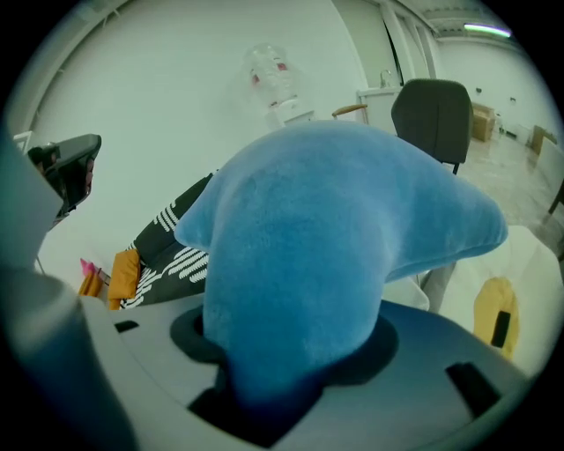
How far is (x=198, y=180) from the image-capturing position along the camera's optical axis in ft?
3.207

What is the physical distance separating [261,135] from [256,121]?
0.115m

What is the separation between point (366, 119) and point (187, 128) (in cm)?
145.9

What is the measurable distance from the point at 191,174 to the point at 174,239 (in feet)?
1.956

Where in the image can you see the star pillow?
(326, 229)

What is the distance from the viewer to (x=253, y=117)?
34.43 inches

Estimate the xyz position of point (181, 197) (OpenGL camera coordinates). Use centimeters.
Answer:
(-83.5, 22.1, -95.0)

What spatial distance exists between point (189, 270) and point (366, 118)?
1746mm

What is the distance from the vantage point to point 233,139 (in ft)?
3.016

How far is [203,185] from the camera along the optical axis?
0.964 m

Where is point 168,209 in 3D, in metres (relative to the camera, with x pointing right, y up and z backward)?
(-0.973, 0.129, -0.940)

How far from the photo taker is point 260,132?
0.958 metres

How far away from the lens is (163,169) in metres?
0.815

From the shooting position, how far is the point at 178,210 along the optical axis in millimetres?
957

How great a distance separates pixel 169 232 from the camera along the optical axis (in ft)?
3.226
